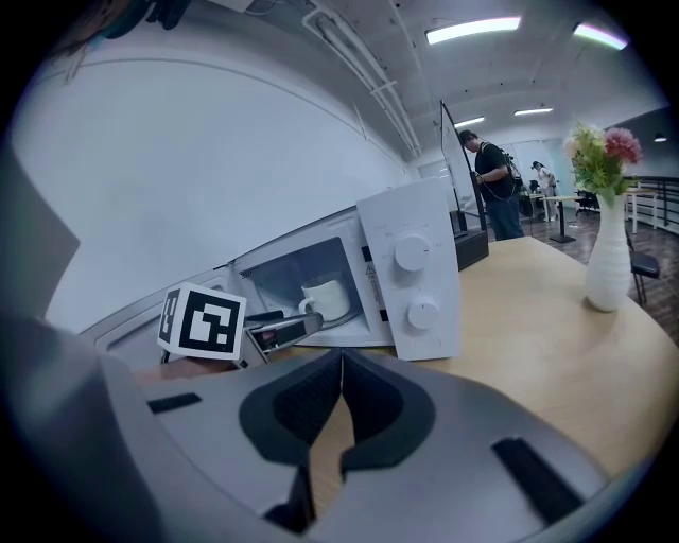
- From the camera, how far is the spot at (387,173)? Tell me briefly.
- Maybe 2329 millimetres.
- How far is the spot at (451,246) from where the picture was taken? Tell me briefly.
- Somewhere near 155 millimetres.
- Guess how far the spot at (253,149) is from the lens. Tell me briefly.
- Approximately 597 millimetres.
